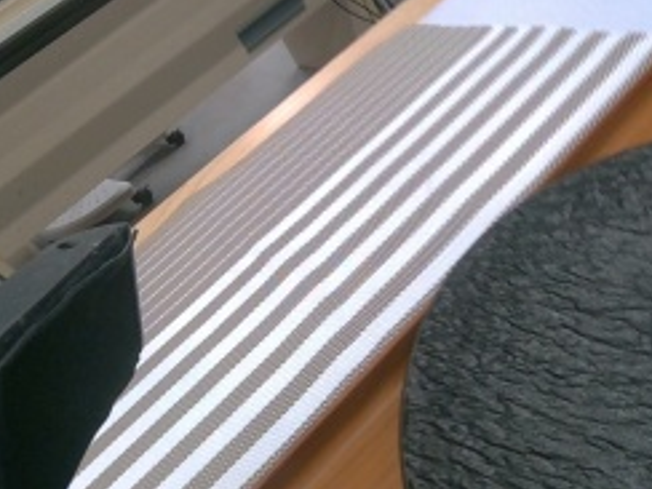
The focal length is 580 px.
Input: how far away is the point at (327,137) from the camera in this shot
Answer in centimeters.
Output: 40.2
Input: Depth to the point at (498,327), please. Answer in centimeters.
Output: 20.8
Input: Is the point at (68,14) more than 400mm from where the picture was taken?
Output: Yes
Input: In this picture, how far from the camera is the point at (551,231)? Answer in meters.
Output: 0.224
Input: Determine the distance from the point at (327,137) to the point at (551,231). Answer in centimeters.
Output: 20.9
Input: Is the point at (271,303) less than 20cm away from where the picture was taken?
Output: No
